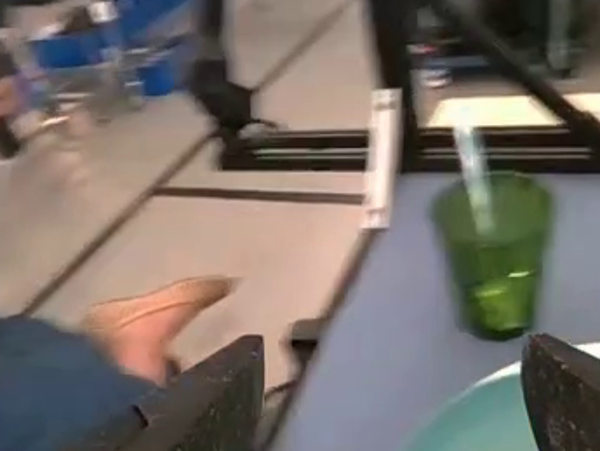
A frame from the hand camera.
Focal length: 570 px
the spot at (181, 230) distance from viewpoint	2212 mm.
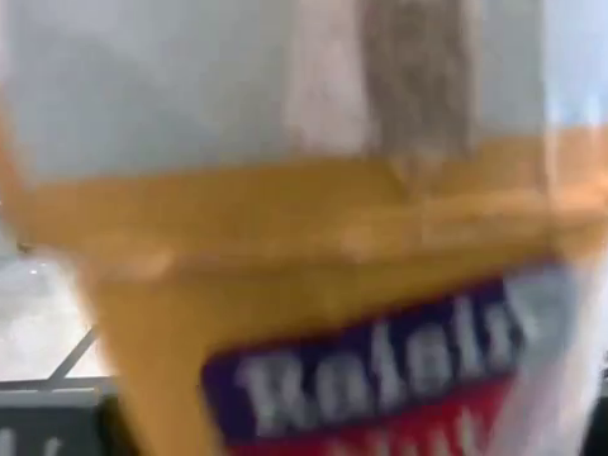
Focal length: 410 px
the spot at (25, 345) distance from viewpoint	1864 mm.
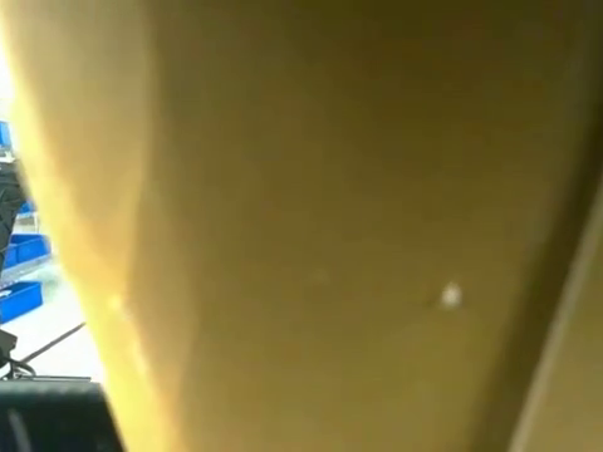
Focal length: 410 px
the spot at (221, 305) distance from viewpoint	51 mm.
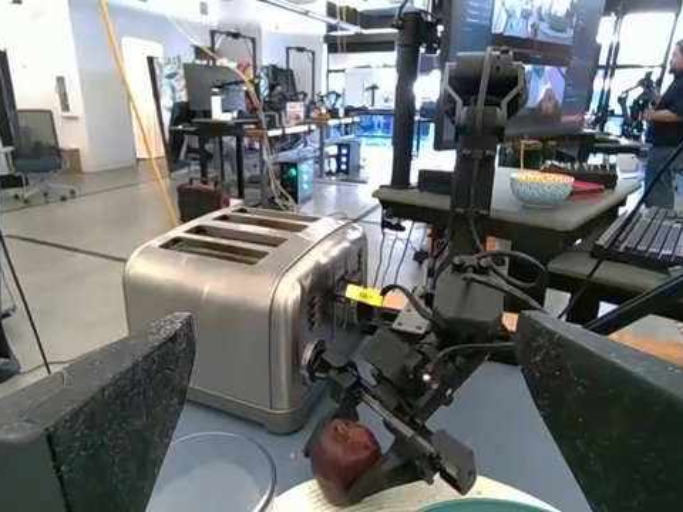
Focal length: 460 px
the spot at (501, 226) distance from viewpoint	1038 mm.
